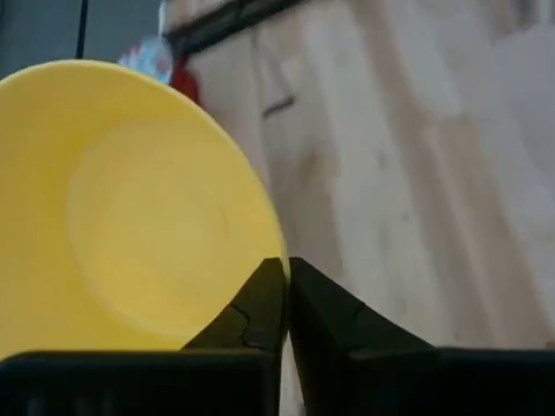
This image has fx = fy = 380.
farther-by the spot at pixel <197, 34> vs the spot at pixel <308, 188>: 19.7 centimetres
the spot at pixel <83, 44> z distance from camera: 253.8 centimetres
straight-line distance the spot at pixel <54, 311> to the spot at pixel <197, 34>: 67.6 centimetres
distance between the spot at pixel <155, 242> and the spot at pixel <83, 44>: 296.5 centimetres
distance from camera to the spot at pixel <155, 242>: 14.7 centimetres
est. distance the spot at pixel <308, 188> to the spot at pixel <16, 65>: 339.4 centimetres
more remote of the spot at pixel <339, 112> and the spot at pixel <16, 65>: The spot at pixel <16, 65>
